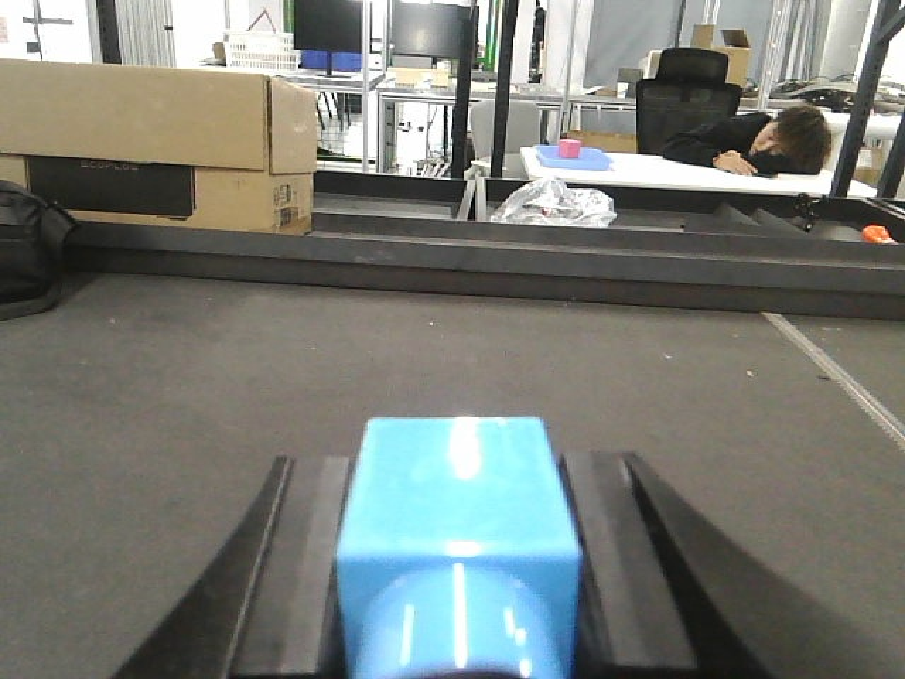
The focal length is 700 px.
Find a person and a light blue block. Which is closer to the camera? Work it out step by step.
Person: at (741, 135), depth ~ 226.6 cm
Light blue block: at (456, 524), depth ~ 8.8 cm
Compare the depths: 8.8 < 226.6
Closer: light blue block
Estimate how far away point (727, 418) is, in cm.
71.5
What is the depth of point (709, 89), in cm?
276.9
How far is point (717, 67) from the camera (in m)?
2.677
